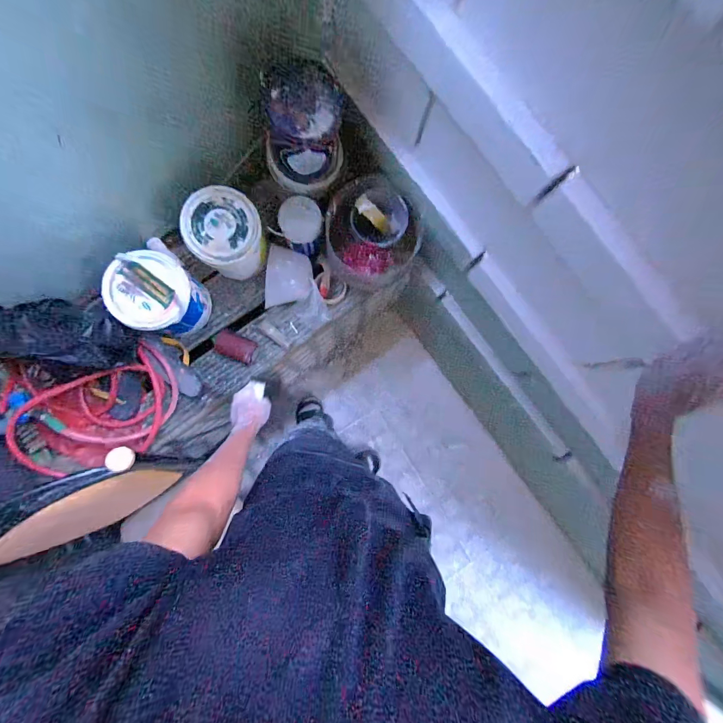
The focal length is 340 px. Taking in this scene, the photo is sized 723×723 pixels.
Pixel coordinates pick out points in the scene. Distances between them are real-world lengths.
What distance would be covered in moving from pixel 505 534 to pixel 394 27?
1652 mm

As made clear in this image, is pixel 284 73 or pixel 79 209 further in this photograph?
pixel 79 209

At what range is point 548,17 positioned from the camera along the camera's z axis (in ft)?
1.360

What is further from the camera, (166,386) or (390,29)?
(166,386)

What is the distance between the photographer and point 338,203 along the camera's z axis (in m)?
0.835

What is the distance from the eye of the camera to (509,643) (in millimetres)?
1411

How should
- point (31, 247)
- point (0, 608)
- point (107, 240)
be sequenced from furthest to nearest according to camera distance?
point (107, 240) > point (31, 247) > point (0, 608)

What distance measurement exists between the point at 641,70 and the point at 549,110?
0.125 meters

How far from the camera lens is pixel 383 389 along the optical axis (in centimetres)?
146.5

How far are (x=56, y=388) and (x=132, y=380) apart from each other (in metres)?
0.154

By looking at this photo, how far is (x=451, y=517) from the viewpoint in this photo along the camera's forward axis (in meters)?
1.444

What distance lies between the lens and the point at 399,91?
0.665 metres

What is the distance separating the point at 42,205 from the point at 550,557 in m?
1.896

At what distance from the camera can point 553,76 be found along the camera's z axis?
445 millimetres

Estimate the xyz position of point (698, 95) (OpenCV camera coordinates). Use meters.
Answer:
(0.308, -0.243, 0.310)

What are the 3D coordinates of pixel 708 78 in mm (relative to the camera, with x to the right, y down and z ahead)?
(306, -250, 299)

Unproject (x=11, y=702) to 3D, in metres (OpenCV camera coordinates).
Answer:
(-0.555, 0.542, 0.538)

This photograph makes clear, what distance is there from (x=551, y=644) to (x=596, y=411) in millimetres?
1181

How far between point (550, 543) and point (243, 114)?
5.533ft

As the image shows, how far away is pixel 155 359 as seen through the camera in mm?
873

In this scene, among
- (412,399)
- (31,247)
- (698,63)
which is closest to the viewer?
(698,63)

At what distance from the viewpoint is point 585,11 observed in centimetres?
38.2

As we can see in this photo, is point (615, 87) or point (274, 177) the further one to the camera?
point (274, 177)
